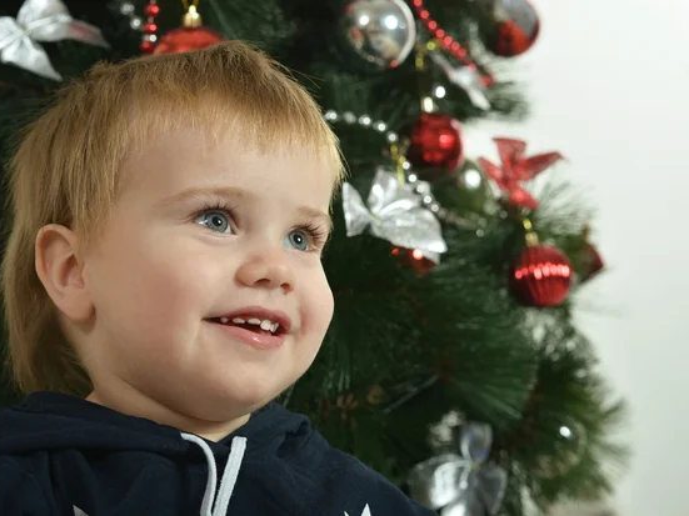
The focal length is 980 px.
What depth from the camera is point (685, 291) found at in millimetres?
1637

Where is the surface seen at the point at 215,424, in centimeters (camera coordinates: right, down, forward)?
(-9, 11, 66)

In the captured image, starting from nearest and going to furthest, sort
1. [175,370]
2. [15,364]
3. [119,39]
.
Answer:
[175,370], [15,364], [119,39]

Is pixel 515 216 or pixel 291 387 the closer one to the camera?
pixel 291 387

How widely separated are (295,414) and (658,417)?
44.4 inches

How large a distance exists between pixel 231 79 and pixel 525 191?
51 centimetres

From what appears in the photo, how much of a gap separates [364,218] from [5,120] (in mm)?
336

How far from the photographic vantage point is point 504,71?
4.07 ft

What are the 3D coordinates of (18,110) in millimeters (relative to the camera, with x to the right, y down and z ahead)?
(-294, -133, 883)

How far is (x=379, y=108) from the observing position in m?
1.06

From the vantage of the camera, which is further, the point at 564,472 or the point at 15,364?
the point at 564,472

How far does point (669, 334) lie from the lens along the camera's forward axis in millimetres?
1657

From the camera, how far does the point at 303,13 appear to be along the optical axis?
40.2 inches

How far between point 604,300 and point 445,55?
741 mm

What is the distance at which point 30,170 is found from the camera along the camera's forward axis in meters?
0.72

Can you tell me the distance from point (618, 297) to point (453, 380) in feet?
2.76

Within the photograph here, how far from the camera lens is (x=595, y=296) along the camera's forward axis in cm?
168

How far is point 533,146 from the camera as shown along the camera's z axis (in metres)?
1.72

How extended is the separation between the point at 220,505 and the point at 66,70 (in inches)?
18.2

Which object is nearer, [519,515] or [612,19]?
[519,515]

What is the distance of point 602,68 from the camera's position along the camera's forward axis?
66.9 inches

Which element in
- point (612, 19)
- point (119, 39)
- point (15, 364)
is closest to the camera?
point (15, 364)

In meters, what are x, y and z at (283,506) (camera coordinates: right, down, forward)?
(-0.04, 0.16, 0.63)
